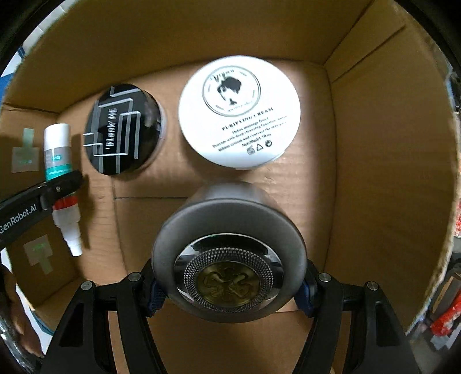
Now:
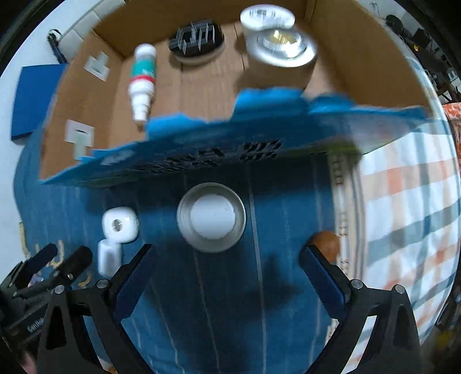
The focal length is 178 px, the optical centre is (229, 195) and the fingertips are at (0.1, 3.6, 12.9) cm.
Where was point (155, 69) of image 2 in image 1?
[75, 166]
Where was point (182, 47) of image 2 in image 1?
[98, 150]
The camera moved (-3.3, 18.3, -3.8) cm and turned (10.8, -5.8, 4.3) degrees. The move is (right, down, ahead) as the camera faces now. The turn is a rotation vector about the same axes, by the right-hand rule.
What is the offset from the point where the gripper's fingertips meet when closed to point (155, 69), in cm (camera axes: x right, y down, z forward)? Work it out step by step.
In image 1: (75, 166)
Lens distortion: too large to triangulate
Estimated depth ≈ 18.1 cm
Right of the camera ≈ -10.1 cm
Down from the camera ≈ -17.2 cm
Offset = (right, down, depth) - fingertips = (-10.1, -17.2, 18.1) - (0.1, 3.6, 12.9) = (-10.2, -20.8, 5.2) cm
If I closed now, would that point be between the fingertips? no
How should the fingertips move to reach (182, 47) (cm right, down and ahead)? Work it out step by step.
In image 1: (98, 150)
Lens distortion: too large to triangulate
Estimated depth ≈ 15.8 cm
Right of the camera ≈ -5.8 cm
Down from the camera ≈ -18.5 cm
Offset = (right, down, depth) - fingertips = (-5.8, -18.5, 15.8) - (0.1, 3.6, 12.9) = (-5.9, -22.1, 2.9) cm
If I closed now, would that point be between the fingertips? no
